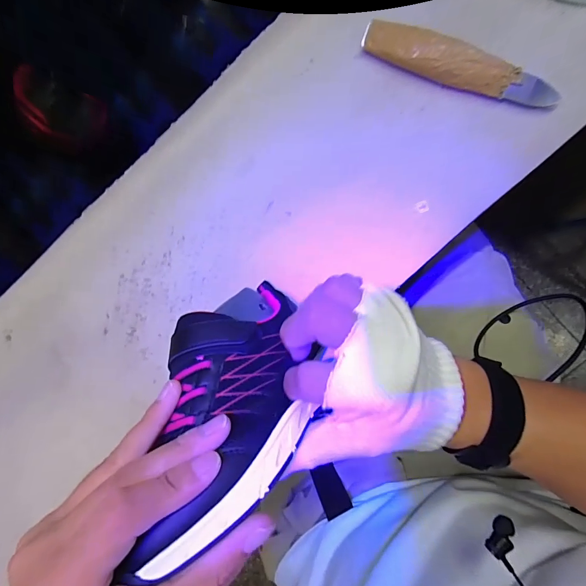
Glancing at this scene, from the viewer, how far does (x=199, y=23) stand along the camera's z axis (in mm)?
430

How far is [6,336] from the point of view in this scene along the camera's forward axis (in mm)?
373

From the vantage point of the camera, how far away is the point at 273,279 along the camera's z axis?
0.34 meters

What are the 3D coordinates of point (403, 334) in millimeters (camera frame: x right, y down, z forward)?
(68, 26, 220)

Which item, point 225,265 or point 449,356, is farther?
point 225,265

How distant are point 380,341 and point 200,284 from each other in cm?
19.9

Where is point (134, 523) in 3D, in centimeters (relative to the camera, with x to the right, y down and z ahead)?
(-6.8, 9.9, 15.5)

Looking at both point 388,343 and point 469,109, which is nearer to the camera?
point 388,343

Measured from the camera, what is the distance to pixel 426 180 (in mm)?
320

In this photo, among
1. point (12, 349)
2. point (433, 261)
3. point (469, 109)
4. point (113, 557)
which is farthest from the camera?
point (433, 261)

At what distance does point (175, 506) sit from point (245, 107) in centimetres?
32.3

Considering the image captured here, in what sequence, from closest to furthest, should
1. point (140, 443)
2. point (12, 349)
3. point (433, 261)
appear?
point (140, 443), point (12, 349), point (433, 261)

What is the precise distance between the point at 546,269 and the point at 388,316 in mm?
1015

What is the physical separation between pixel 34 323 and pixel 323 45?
15.61 inches

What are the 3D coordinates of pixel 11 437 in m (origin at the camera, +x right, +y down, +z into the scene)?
(-0.300, 0.154, 0.384)

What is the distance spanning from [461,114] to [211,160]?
0.23 m

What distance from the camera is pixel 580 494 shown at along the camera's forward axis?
0.30m

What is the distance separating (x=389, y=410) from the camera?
0.672 ft

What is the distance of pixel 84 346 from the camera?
14.44 inches

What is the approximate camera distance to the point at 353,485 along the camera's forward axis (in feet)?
1.33

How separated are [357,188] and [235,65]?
16.7 cm

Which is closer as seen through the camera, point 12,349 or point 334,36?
point 334,36

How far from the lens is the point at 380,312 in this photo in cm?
23.0
